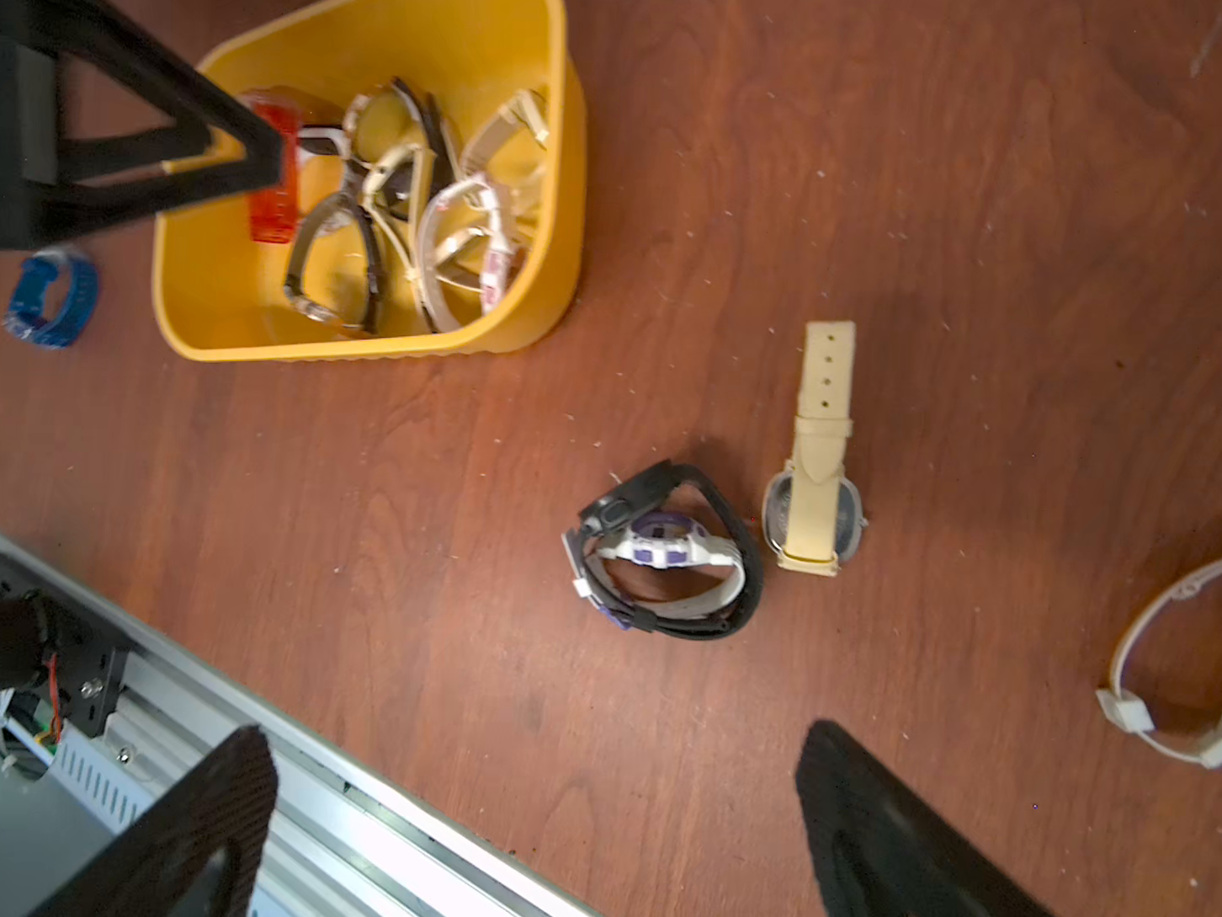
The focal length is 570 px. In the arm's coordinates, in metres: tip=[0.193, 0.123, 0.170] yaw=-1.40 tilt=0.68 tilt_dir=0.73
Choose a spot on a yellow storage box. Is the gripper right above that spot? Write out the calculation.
Yellow storage box: pixel (457, 26)
Where the gripper would land: (687, 613)
Offset right in the picture ≈ -0.103 m
Offset up in the picture ≈ 0.256 m
Picture right, in the arm's axes = (cos(yaw), sin(yaw)) = (cos(-1.40), sin(-1.40)) = (0.170, -0.985)
Picture up, in the arm's axes = (-sin(yaw), cos(yaw)) = (0.985, 0.170)
Move = offset right × picture right + offset up × picture up = -0.103 × (0.170, -0.985) + 0.256 × (0.985, 0.170) = (0.235, 0.145) m
Goal = tip + move = (0.193, 0.123) + (0.235, 0.145) = (0.428, 0.268) m
Length of the move = √(0.235² + 0.145²) = 0.276 m
Lined up (within 0.02 m)? 0.276 ≥ 0.02, so no
